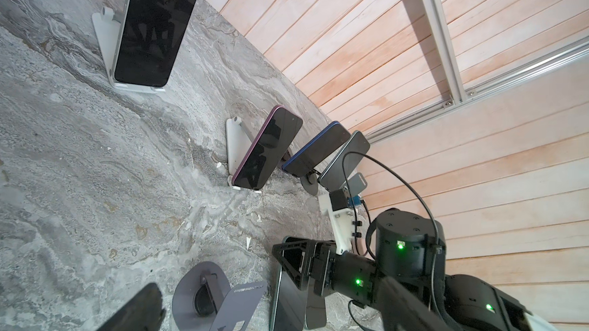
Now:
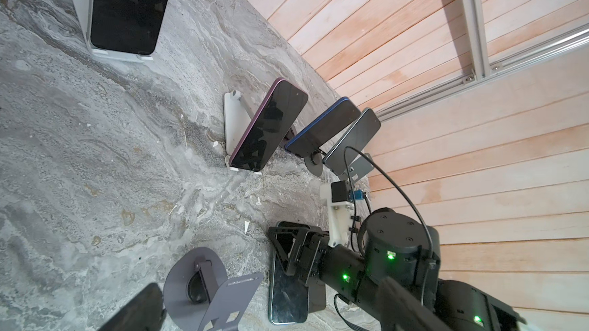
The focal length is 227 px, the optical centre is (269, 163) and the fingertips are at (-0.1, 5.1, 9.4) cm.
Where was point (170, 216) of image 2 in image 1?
[178, 231]
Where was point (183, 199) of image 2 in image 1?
[190, 215]
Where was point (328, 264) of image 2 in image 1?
[338, 272]
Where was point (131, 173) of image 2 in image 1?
[144, 192]
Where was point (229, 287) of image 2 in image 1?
[236, 294]
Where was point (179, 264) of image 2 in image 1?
[186, 277]
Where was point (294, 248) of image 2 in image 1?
[305, 261]
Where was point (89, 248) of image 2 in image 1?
[107, 260]
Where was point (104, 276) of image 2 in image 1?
[119, 287]
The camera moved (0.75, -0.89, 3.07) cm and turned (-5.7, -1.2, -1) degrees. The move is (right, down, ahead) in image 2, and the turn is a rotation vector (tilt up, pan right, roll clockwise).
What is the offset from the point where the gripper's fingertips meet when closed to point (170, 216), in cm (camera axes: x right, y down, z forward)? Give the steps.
Match in image 1: (178, 231)
Lens distortion: small
Corrected for the turn = (178, 231) rotated by (5.7, 1.2, 1) degrees = (185, 205)
Shift in x = 185 - 170 = 15 px
Pixels from centre = 185 - 269 = -84 px
Depth = (focal length * move right - pixels from centre * move ahead) / shift = (227 * 0.75 - (-84) * 3.07) / 15 = (170.25 - (-257.88)) / 15 = 428.13 / 15 = 28.5 cm
Right of the camera: about -12.4 cm
Down from the camera: about 6.2 cm
Offset = (right, down, depth) - fingertips = (-12.4, 6.2, 28.5) - (-0.1, 5.1, 9.4) = (-12.3, 1.1, 19.1) cm
Between the fingers? no
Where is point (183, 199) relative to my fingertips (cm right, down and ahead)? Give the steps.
Match in image 1: (190, 215)
Lens distortion: small
Corrected for the turn = (190, 215) rotated by (5.7, 1.2, 1) degrees = (196, 190)
Shift in x = 196 - 183 = 13 px
Pixels from centre = 196 - 269 = -73 px
Depth = (focal length * move right - pixels from centre * move ahead) / shift = (227 * 0.75 - (-73) * 3.07) / 13 = (170.25 - (-224.11)) / 13 = 394.36 / 13 = 30.3 cm
Right of the camera: about -11.5 cm
Down from the camera: about 4.4 cm
Offset = (right, down, depth) - fingertips = (-11.5, 4.4, 30.3) - (-0.1, 5.1, 9.4) = (-11.4, -0.7, 20.9) cm
Between the fingers? no
